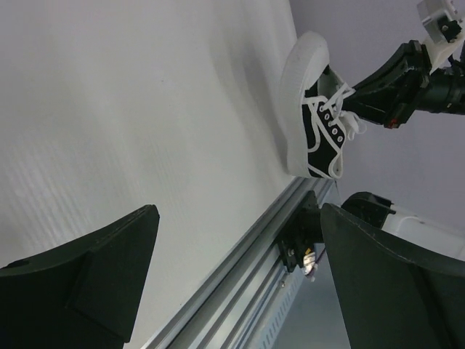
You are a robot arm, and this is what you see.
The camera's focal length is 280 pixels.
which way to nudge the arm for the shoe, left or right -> Right
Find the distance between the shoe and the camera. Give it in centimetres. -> Around 38.6 centimetres
